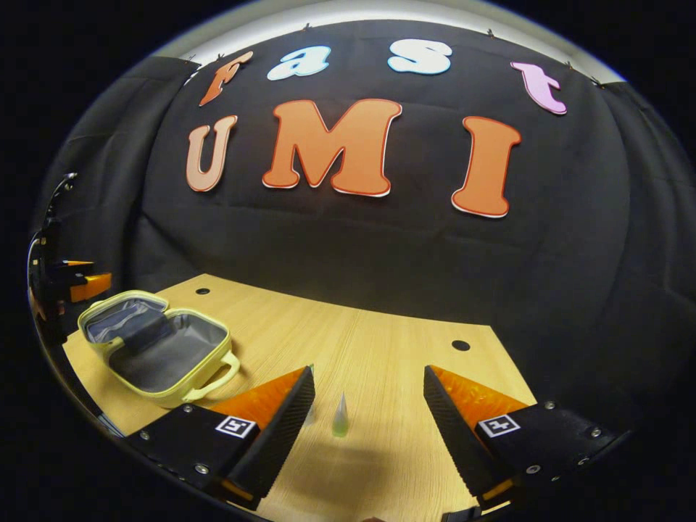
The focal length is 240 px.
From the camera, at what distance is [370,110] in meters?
0.465

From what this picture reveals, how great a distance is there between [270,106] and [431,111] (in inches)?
18.22

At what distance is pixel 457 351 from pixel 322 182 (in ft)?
1.959

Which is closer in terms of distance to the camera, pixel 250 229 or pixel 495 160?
pixel 495 160

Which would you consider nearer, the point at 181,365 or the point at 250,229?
the point at 181,365

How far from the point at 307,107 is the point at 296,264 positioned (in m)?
0.517

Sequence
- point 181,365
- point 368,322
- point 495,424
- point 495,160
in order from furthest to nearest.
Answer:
point 368,322 → point 495,160 → point 181,365 → point 495,424

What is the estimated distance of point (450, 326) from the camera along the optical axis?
0.622m

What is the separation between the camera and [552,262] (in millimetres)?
469

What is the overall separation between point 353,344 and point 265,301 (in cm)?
32.7

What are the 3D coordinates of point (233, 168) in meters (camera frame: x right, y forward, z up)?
(-0.361, 0.607, 0.325)

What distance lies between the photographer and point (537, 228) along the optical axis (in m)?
0.460

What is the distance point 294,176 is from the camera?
564mm

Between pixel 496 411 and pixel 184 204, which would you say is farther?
pixel 184 204

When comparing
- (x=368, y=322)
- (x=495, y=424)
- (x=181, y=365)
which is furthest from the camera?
(x=368, y=322)

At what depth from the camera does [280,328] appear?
22.18 inches

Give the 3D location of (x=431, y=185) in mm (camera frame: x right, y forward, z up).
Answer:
(194, 501, 206)

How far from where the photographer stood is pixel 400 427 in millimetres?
289

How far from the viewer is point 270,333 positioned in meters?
0.533

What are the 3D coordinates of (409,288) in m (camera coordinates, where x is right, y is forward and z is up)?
(0.170, 0.618, -0.087)

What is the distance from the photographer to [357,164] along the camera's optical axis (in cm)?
51.7

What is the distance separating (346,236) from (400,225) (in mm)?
141

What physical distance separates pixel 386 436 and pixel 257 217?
680 millimetres
